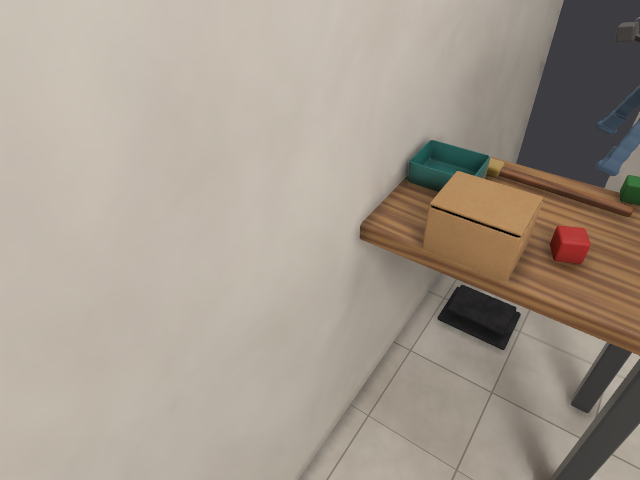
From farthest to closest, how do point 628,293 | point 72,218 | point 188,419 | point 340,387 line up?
point 340,387 > point 628,293 > point 188,419 > point 72,218

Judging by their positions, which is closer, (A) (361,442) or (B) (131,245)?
(B) (131,245)

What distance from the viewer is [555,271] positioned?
890mm

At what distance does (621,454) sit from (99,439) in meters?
1.460

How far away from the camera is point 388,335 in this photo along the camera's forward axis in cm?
158.8

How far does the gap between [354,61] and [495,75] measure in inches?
37.78

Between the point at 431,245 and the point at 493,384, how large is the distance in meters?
0.849

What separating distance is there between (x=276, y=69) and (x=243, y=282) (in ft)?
1.058

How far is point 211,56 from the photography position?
0.503 metres

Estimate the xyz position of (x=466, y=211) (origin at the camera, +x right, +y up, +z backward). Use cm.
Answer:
(27.5, 5.3, -84.9)

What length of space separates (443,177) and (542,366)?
0.919 meters

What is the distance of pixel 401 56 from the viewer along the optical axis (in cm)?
88.8

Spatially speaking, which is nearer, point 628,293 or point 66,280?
point 66,280

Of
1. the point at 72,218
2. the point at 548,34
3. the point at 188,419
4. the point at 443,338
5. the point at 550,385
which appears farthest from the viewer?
the point at 548,34

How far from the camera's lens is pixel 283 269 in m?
0.808

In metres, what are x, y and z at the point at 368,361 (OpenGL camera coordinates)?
(0.160, -0.401, -1.495)

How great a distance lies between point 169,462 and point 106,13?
652 millimetres

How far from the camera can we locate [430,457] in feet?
4.463

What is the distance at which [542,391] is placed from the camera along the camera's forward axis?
1508mm

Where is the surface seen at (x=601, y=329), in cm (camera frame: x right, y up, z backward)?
(50.2, -16.0, -80.7)

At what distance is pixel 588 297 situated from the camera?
83.8 cm

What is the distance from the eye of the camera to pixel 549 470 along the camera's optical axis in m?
1.321

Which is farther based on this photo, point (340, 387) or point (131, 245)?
point (340, 387)
